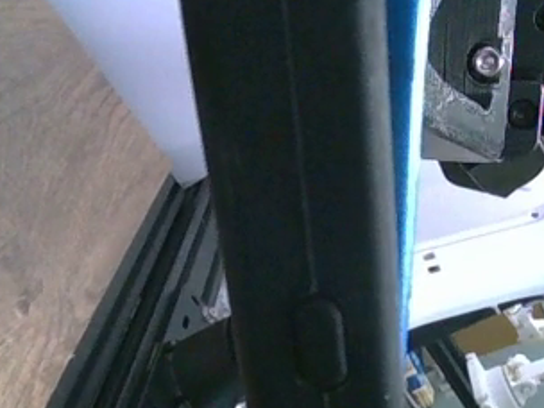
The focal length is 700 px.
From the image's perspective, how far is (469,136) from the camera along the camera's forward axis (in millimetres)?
146

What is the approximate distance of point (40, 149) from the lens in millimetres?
543

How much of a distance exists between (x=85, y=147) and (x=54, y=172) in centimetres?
6.3

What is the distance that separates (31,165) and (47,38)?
0.168 metres

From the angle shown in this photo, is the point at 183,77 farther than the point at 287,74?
Yes

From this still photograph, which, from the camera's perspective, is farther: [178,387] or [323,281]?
[178,387]

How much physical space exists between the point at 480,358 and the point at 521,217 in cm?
116.4

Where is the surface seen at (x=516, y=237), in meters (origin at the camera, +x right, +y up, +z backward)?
(0.171, -0.023, -0.480)

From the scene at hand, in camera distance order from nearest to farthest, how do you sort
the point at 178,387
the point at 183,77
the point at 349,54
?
the point at 349,54
the point at 178,387
the point at 183,77

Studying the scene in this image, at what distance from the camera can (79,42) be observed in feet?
2.268

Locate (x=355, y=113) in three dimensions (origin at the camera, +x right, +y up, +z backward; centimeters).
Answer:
(0.6, 0.6, -5.0)

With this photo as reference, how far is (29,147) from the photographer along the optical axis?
0.533 metres

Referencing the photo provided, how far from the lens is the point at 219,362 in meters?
0.496

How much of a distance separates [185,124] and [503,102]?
63.0 cm

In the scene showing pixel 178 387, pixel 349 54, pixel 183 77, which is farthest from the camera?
pixel 183 77

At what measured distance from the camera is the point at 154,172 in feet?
2.276

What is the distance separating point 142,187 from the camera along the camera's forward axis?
656 millimetres

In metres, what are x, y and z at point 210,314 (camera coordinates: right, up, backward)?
(-0.054, -0.098, -0.620)

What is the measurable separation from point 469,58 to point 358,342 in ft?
0.370

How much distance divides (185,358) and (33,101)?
0.235 m

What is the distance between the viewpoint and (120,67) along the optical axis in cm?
74.5

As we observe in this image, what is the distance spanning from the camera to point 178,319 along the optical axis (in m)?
0.572
